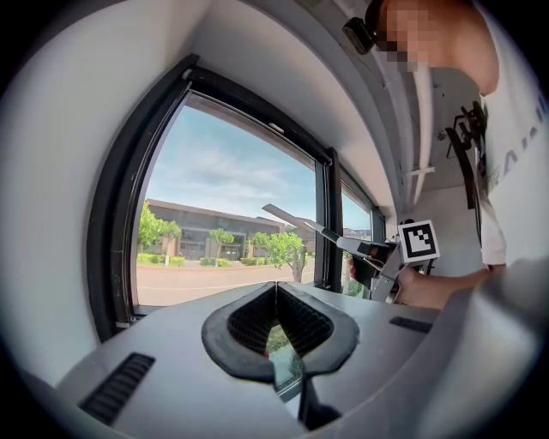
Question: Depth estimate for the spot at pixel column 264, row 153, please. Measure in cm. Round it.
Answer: 56cm

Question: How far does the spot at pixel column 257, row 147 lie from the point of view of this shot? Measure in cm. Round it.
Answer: 54cm

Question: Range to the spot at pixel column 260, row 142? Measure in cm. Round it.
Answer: 55cm

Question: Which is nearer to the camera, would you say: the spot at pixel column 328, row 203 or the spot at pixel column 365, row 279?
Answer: the spot at pixel column 365, row 279

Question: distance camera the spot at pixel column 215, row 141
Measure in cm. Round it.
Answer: 42cm

